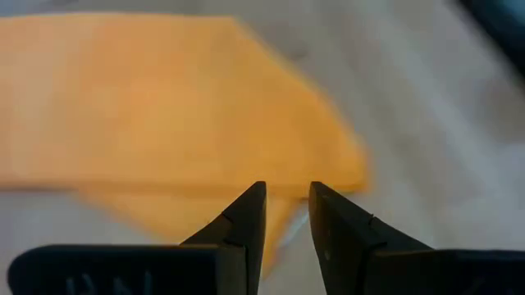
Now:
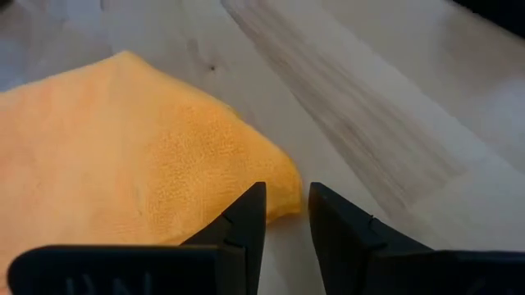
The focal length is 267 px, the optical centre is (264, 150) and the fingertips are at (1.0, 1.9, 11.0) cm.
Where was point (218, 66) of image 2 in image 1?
[309, 57]
